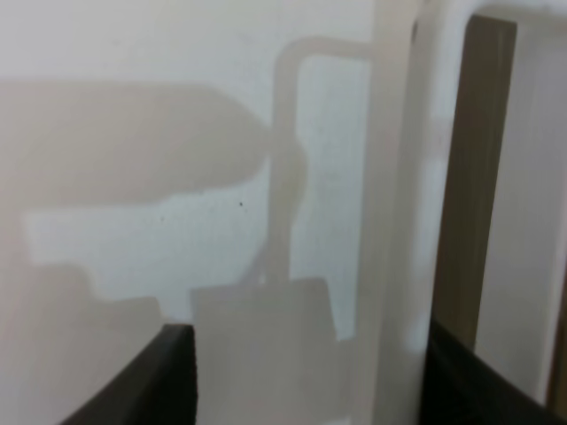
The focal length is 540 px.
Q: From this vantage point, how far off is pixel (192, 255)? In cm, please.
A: 14.6
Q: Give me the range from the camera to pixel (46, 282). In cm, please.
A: 13.5
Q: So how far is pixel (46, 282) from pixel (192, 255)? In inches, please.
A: 1.4
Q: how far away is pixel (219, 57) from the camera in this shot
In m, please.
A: 0.138
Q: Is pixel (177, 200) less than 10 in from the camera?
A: Yes.
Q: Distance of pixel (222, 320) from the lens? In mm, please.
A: 151
